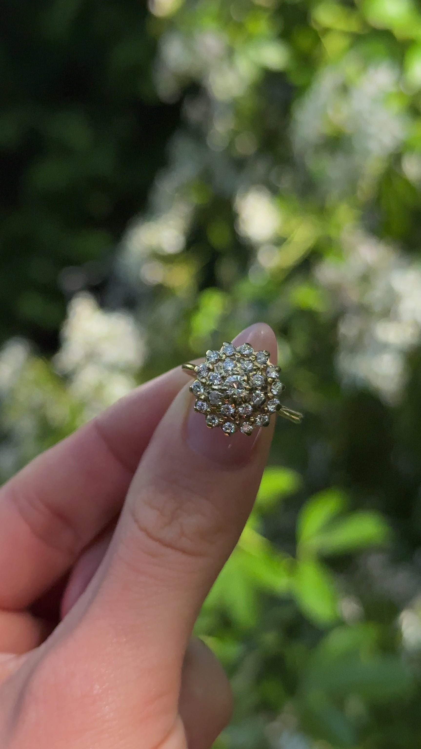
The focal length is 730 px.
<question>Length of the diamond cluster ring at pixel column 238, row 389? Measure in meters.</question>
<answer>0.019 metres</answer>
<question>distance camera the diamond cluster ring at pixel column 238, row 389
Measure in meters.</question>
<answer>0.107 metres</answer>
